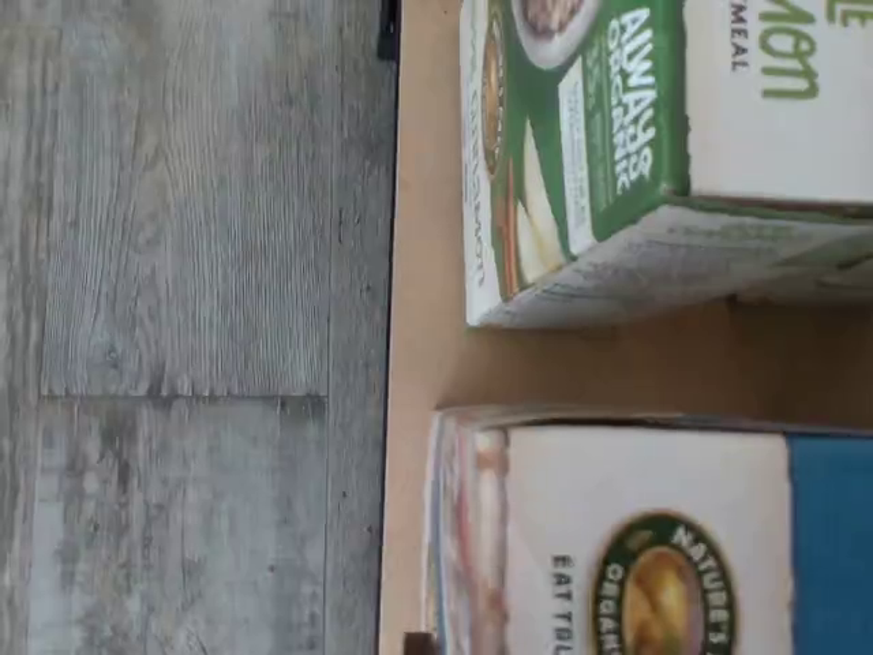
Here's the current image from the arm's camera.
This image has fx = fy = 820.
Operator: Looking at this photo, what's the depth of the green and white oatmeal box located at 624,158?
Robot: 5.6 in
